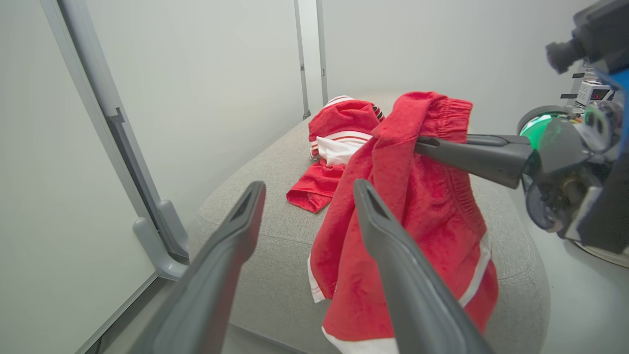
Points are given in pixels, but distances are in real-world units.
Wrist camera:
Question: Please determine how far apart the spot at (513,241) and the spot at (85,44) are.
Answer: 79.7 centimetres

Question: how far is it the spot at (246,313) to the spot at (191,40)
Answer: 72.4 centimetres

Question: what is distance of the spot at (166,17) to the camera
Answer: 60.4 centimetres

